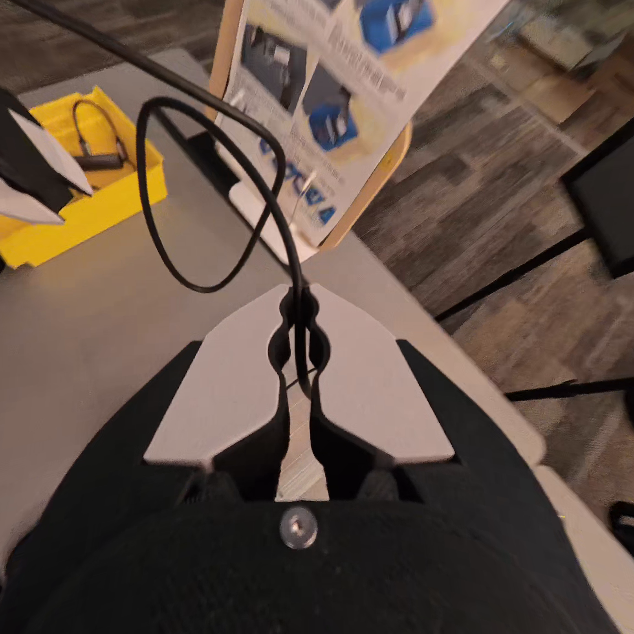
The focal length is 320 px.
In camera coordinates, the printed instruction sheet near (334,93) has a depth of 37.4 cm.
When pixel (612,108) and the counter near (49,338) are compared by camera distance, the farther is pixel (612,108).
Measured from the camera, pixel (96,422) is 47.7 cm away.
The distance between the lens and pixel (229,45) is 44.1 cm.
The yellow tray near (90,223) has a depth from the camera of 53.4 cm.
